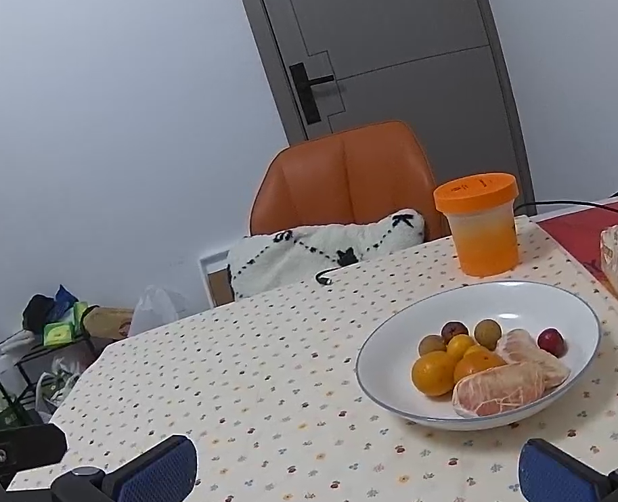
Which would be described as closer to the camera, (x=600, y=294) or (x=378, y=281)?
(x=600, y=294)

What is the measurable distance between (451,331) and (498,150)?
5.249 ft

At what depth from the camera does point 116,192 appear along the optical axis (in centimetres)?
192.1

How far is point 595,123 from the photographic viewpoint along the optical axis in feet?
4.014

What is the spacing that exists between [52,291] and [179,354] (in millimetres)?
1691

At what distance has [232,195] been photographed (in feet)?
6.318

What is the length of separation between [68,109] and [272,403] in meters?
1.806

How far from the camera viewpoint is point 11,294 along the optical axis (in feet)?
6.717

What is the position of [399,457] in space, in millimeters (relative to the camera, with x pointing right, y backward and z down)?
(65, -340, 149)

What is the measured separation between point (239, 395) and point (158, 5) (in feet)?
5.606

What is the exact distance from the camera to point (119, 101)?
182.1 cm

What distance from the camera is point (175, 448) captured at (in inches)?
4.51

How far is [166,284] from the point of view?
6.648ft

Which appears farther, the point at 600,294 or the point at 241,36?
the point at 241,36

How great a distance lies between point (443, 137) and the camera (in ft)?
6.014

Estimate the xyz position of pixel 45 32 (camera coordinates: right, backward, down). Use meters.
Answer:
(-1.078, -1.728, -0.921)

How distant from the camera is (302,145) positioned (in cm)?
124.4

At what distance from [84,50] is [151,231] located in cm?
79.5

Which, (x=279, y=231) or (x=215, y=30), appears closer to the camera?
(x=279, y=231)

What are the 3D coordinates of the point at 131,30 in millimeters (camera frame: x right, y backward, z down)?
(-689, -1740, -864)

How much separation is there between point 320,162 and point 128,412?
2.614ft

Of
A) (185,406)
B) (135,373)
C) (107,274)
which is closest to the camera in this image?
(185,406)

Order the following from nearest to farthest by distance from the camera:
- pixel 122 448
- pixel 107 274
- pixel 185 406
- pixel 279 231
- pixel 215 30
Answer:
pixel 122 448 → pixel 185 406 → pixel 279 231 → pixel 215 30 → pixel 107 274
